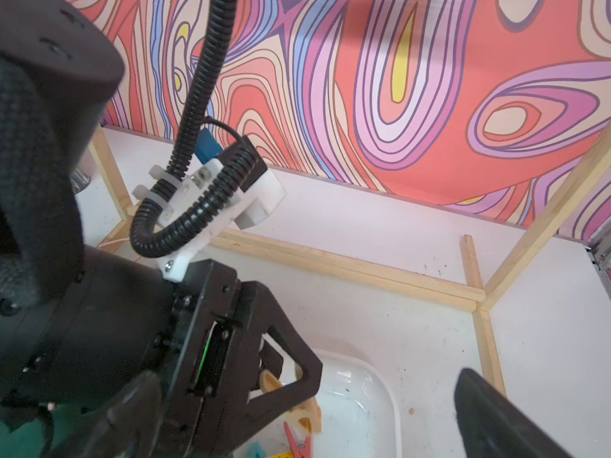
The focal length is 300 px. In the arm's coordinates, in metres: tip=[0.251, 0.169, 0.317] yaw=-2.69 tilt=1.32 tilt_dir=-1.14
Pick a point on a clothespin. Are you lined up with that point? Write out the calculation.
Clothespin: at (301, 452)
Spot straight below the gripper: below the image
Error right in the image ≈ 0.007 m
Error up in the image ≈ 0.052 m
Image right, in the arm's axes = (cos(yaw), sin(yaw)) = (cos(-2.69), sin(-2.69)) = (-0.900, -0.436)
Image up, in the arm's axes = (-sin(yaw), cos(yaw)) = (0.436, -0.900)
Move = error right * image right + error up * image up = 0.007 * (-0.900, -0.436) + 0.052 * (0.436, -0.900) = (0.016, -0.050) m
Target = tip + move = (0.251, 0.169) + (0.016, -0.050) = (0.267, 0.119) m
Distance to move = sqrt(0.016^2 + (-0.050)^2) = 0.052 m
Lined up (within 0.02 m)? 0.052 >= 0.02, so no
